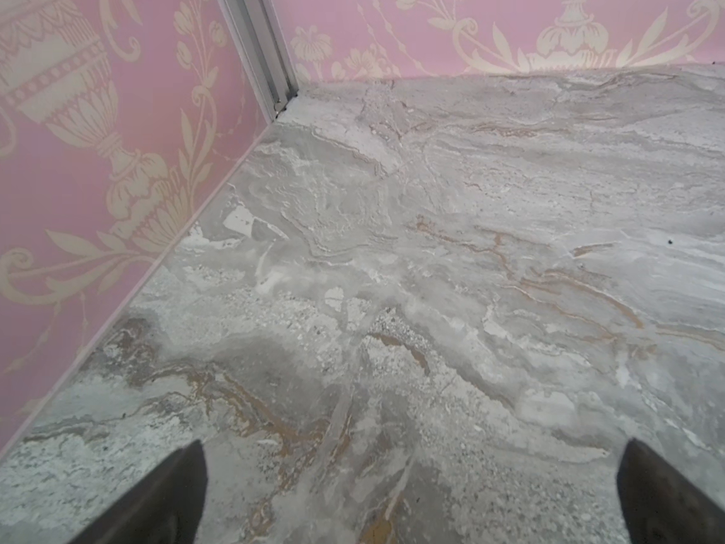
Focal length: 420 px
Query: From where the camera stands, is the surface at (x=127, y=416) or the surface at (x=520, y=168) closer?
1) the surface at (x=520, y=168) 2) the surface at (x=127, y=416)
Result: 2
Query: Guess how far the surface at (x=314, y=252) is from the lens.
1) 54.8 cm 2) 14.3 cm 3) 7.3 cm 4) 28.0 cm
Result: 4
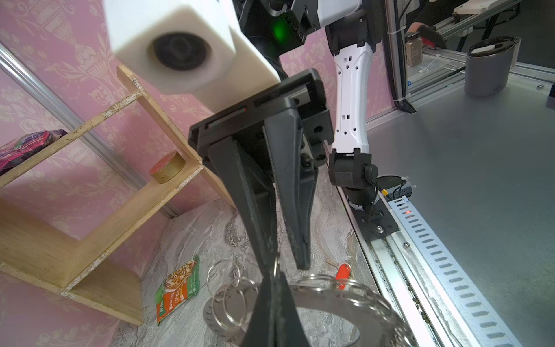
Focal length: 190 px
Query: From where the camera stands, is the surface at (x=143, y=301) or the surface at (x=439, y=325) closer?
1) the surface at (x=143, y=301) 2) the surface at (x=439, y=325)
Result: 2
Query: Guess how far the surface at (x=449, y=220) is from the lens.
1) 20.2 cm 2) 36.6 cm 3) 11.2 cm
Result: 2
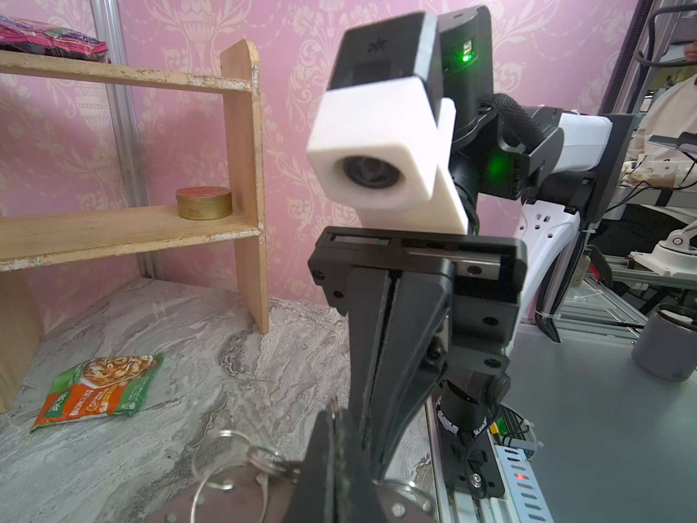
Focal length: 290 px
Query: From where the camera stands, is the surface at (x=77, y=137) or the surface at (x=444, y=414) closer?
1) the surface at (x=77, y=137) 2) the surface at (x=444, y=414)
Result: 2
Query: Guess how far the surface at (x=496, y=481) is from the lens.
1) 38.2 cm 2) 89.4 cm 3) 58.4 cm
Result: 1
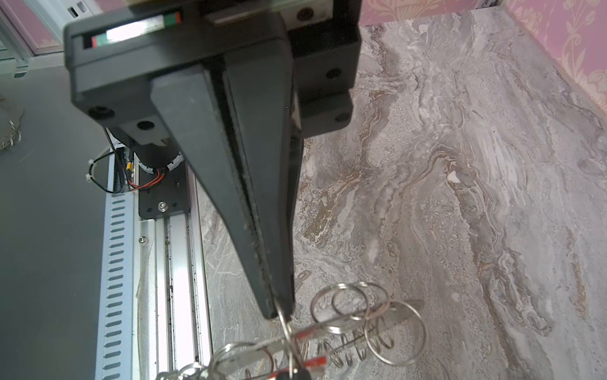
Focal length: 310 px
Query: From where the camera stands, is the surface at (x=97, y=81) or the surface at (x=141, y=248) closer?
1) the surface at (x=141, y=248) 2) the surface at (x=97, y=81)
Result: 2
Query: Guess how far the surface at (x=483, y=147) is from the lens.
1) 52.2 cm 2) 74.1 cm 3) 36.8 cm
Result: 1
